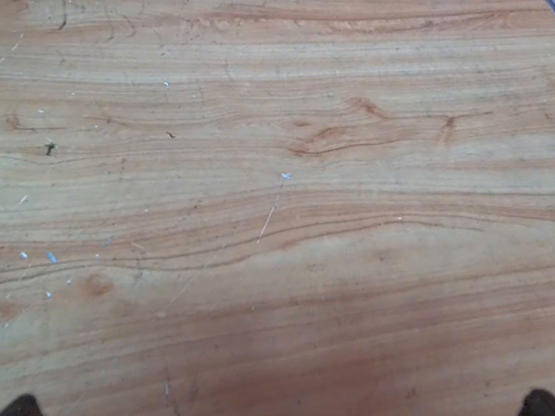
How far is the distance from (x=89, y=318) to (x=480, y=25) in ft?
0.823

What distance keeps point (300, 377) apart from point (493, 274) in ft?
0.283

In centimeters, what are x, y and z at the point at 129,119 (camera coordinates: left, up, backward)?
(6.6, 3.8, -21.7)

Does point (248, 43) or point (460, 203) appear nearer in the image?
point (460, 203)

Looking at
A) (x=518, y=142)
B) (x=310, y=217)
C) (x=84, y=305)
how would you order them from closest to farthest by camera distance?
(x=84, y=305)
(x=310, y=217)
(x=518, y=142)

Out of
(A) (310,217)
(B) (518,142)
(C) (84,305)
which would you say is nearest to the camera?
(C) (84,305)

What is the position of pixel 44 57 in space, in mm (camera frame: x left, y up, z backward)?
(112, 68, -230)

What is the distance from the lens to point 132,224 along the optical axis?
19.2 cm

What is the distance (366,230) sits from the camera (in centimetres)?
20.2

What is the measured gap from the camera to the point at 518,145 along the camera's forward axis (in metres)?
0.233

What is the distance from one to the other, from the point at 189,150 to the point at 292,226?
2.16 inches

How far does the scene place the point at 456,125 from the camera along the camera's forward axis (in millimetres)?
236

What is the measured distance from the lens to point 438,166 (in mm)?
222

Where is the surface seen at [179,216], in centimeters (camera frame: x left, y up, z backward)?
(3.8, -0.2, -19.6)

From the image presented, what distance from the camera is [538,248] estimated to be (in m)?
0.206

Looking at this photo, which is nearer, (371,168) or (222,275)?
(222,275)

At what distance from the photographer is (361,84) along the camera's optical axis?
243 millimetres

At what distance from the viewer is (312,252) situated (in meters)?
0.194

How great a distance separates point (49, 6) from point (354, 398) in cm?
22.7

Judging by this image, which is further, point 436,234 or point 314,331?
point 436,234

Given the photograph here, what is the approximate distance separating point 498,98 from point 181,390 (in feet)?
0.649

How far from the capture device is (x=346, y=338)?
180mm

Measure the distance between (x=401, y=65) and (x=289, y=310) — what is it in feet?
0.462
